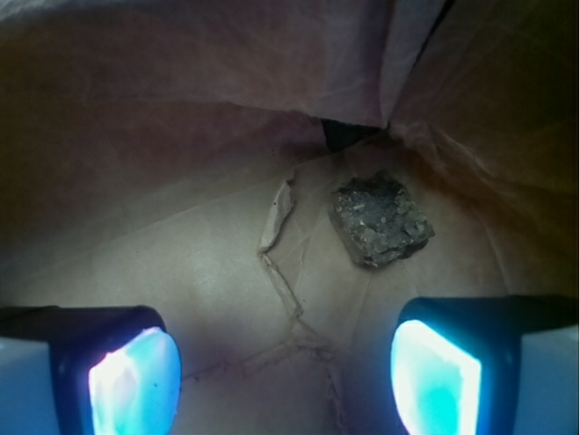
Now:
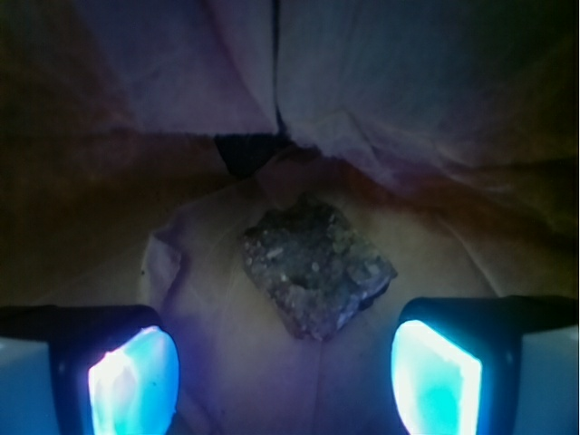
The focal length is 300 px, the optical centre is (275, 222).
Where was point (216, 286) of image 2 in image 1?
[308, 222]
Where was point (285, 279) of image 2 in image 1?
[362, 224]
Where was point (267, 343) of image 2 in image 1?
[336, 265]
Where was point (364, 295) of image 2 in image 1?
[411, 242]
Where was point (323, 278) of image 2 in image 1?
[387, 227]
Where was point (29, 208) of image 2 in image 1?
[190, 148]
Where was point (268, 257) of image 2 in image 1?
[354, 209]
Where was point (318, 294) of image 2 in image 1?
[382, 236]
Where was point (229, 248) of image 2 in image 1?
[320, 199]
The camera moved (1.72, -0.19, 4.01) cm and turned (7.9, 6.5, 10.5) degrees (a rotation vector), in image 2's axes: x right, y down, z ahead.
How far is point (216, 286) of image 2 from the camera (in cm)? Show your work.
In image 1: (308, 222)
Lens distortion: small
Without the rotation = (308, 222) rotated by (-7.9, -6.5, -10.5) degrees = (277, 260)
Parallax in x = 277 - 216 = 61 px
Pixels from centre = 277 - 275 = 2 px
Depth = (focal length * move right - pixels from centre * move ahead) / parallax = (300 * 1.72 - 2 * 4.01) / 61 = (516 - 8.02) / 61 = 507.98 / 61 = 8.3 cm
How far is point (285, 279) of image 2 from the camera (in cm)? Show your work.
In image 1: (362, 224)
Lens distortion: small
Without the rotation = (362, 224) rotated by (-7.9, -6.5, -10.5) degrees = (329, 252)
Parallax in x = 329 - 285 = 44 px
Pixels from centre = 329 - 275 = 54 px
Depth = (focal length * move right - pixels from centre * move ahead) / parallax = (300 * 1.72 - 54 * 4.01) / 44 = (516 - 216.54) / 44 = 299.46 / 44 = 6.8 cm
